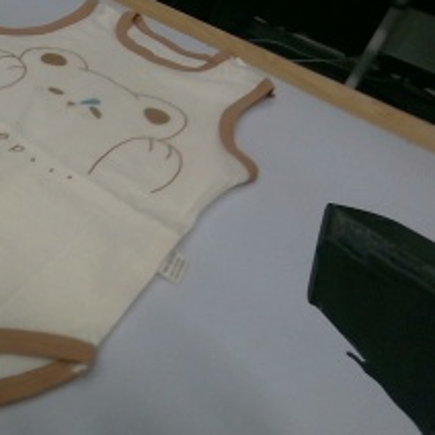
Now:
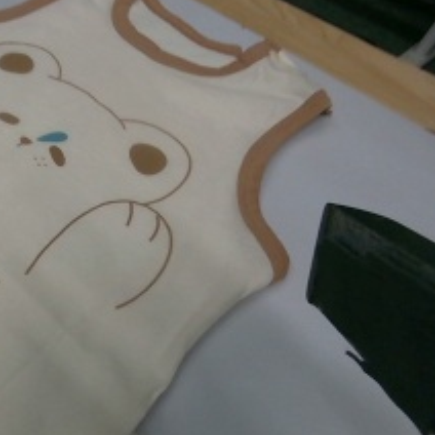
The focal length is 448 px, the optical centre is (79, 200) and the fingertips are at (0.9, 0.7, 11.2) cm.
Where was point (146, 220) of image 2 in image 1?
[162, 148]
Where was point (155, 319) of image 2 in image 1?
[178, 198]
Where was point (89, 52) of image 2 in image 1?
[104, 55]
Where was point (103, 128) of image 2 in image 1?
[123, 98]
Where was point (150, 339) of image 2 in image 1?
[176, 206]
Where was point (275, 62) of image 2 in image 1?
[234, 63]
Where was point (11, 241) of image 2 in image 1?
[74, 156]
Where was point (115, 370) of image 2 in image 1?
[158, 220]
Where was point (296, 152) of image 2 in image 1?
[254, 115]
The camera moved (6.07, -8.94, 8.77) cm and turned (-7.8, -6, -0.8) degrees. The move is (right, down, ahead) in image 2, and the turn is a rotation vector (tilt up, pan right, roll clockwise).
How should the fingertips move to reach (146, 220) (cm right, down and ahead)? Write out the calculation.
Same point in image 1: (162, 148)
Lens distortion: small
Corrected for the turn = (162, 148) rotated by (7.8, 6, 0.8) degrees = (216, 84)
Parallax in y = 84 − 220 = -136 px
Pixels from centre = 84 − 200 = -116 px
Depth = (focal length × move down − pixels from centre × move ahead) / parallax = (448 × (-8.94) − (-116) × 8.77) / (-136) = (-4005.12 − (-1017.32)) / (-136) = -2987.8 / (-136) = 22.0 cm
Right of the camera = (x − centre x) × depth / focal length = (146 − 79) × 22.0 / 448 = 3.3 cm
Down from the camera = (y − centre y) × depth / focal length = (220 − 200) × 22.0 / 448 = 1.0 cm
Offset = (right, down, depth) − fingertips = (3.3, 1.0, 22.0) − (0.9, 0.7, 11.2) = (2.4, 0.3, 10.8) cm
Between the fingers? no
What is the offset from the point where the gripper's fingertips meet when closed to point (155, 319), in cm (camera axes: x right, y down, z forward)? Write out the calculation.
Same point in image 1: (178, 198)
Lens distortion: small
Corrected for the turn = (178, 198) rotated by (7.8, 6, 0.8) degrees = (230, 137)
Parallax in y = 137 − 319 = -182 px
Pixels from centre = 137 − 200 = -63 px
Depth = (focal length × move down − pixels from centre × move ahead) / parallax = (448 × (-8.94) − (-63) × 8.77) / (-182) = (-4005.12 − (-552.51)) / (-182) = -3452.61 / (-182) = 19.0 cm
Right of the camera = (x − centre x) × depth / focal length = (155 − 79) × 19.0 / 448 = 3.2 cm
Down from the camera = (y − centre y) × depth / focal length = (319 − 200) × 19.0 / 448 = 5.0 cm
Offset = (right, down, depth) − fingertips = (3.2, 5.0, 19.0) − (0.9, 0.7, 11.2) = (2.3, 4.3, 7.8) cm
Between the fingers? no
